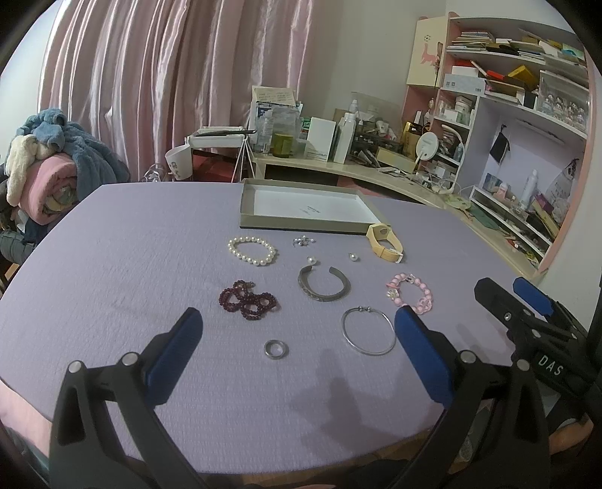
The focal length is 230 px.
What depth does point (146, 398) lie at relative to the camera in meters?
0.049

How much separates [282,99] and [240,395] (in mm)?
1079

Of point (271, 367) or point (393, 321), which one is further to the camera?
point (393, 321)

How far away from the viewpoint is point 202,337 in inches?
8.47

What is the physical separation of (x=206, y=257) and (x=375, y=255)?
0.930 ft

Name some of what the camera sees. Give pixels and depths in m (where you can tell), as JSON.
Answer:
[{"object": "thin silver bangle", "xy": [369, 335]}, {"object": "pearl bracelet", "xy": [251, 251]}, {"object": "grey cuff", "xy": [324, 286], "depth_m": 0.314}, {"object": "dark red bead strand", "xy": [247, 299]}, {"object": "small ring", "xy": [275, 349]}, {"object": "shallow grey tray", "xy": [259, 222], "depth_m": 0.398}]

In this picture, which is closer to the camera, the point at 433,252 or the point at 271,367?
the point at 271,367

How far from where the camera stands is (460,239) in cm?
54.5

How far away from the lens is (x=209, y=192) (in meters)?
0.510

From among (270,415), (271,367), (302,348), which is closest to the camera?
(270,415)

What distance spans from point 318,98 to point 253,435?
1.375 metres

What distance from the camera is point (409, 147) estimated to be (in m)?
1.172

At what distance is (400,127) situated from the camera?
1231mm

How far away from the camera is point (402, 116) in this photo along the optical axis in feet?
3.978

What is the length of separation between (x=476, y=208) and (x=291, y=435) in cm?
112.8

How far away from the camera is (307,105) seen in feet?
3.633

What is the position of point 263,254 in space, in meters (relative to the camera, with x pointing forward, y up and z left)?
(0.349, -0.013, 0.055)

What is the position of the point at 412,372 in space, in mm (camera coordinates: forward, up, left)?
(213, -145, -128)
